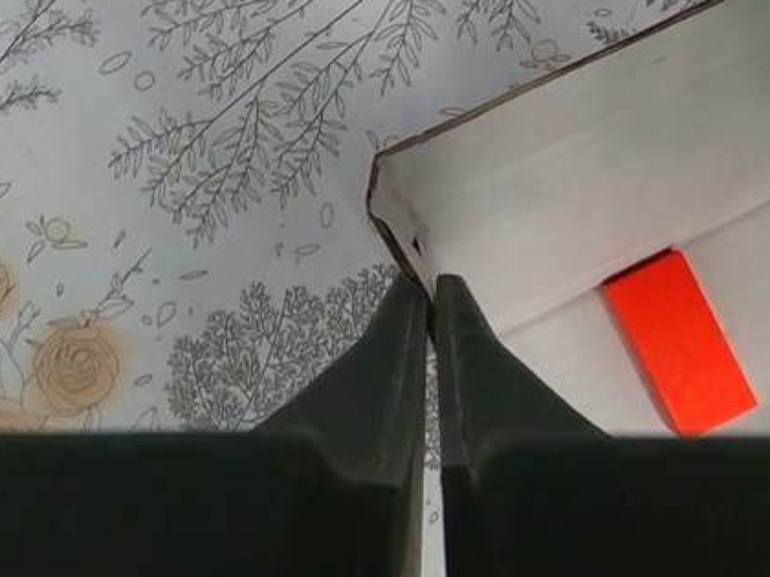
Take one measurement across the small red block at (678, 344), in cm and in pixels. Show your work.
Physical size ~ 2.6 cm
Edges: (640, 364), (719, 324)
Size in pixels = sqrt((719 - 640)**2 + (364 - 324)**2) = 89 px
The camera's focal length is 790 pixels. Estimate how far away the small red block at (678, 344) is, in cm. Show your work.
Depth = focal length * physical size / size in pixels = 790 * 2.6 / 89 = 23.1 cm
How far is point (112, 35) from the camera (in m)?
0.25
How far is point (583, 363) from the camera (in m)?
0.24
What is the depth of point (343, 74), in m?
0.25
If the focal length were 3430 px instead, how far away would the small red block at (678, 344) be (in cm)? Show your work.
Depth = focal length * physical size / size in pixels = 3430 * 2.6 / 89 = 100.2 cm
